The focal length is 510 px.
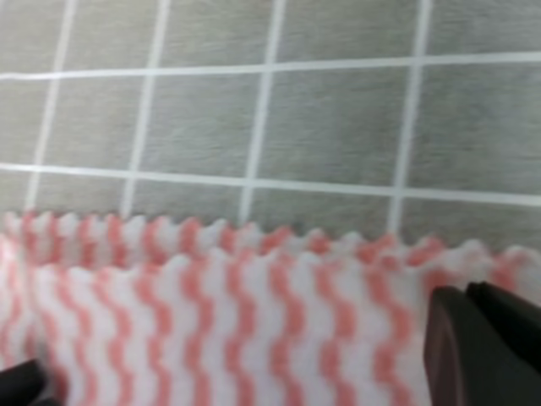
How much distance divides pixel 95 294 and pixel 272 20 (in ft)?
0.364

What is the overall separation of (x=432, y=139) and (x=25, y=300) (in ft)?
0.509

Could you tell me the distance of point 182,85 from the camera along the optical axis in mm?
180

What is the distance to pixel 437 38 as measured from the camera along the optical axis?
0.476 ft

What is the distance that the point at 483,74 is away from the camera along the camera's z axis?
0.139 meters

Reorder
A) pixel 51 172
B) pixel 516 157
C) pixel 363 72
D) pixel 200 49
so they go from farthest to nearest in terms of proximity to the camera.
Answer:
pixel 51 172, pixel 200 49, pixel 363 72, pixel 516 157

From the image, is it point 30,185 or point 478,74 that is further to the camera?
point 30,185

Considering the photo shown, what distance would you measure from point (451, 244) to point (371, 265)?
0.86 inches

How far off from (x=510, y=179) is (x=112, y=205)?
129 millimetres

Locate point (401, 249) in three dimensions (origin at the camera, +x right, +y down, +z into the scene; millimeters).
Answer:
(39, 8, 142)

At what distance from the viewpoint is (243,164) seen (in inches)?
6.53

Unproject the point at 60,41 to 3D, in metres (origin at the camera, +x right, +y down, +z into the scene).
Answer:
(-0.081, -0.071, 0.209)

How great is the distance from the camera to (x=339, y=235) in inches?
5.89

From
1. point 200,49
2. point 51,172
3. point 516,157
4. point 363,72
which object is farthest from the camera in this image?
point 51,172

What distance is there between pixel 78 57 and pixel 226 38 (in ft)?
0.218

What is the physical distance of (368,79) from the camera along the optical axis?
5.99 inches

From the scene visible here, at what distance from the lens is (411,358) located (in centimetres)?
13.6

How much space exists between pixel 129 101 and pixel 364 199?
9.6 centimetres

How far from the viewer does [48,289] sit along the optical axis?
0.191m

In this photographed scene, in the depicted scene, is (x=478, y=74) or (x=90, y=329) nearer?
(x=478, y=74)

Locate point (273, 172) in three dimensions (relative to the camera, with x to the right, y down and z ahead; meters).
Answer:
(0.004, -0.014, 0.161)

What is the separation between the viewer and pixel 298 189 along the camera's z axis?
0.515 ft

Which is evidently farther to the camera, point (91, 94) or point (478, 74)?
point (91, 94)
